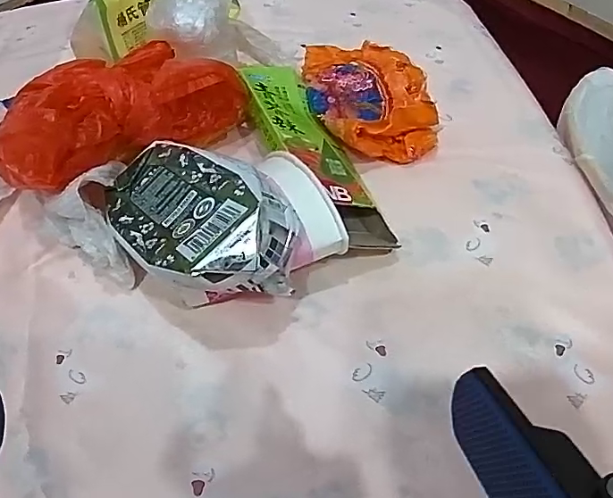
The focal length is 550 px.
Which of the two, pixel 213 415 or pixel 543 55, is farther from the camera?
pixel 543 55

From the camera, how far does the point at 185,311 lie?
27.4cm

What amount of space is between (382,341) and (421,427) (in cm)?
4.8

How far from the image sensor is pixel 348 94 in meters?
0.372

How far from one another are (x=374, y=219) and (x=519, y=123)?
0.168 m

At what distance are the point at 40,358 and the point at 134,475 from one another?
0.083 meters

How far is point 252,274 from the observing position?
0.227m

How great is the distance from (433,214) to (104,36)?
25.6cm

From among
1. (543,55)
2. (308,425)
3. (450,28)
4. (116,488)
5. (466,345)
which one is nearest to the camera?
(116,488)

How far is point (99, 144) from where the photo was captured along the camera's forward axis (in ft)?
0.946

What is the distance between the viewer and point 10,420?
0.743ft

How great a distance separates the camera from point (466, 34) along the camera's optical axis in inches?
18.45

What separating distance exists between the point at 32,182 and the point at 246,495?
18.6 centimetres

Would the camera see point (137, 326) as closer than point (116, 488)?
No

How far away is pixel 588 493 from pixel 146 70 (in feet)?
1.052

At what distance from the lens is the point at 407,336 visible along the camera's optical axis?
0.868 ft

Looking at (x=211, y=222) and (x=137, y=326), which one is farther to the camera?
(x=137, y=326)

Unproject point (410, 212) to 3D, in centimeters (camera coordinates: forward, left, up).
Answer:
(32.0, -6.2, 2.1)

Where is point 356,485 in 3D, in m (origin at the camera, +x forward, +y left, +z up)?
(0.215, -0.023, -0.099)

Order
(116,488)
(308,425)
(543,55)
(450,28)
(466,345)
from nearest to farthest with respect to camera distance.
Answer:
(116,488) < (308,425) < (466,345) < (450,28) < (543,55)

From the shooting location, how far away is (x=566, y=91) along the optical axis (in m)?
0.611

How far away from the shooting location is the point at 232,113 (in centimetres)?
34.4

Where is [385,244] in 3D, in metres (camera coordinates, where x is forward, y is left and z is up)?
(0.287, -0.042, 0.002)
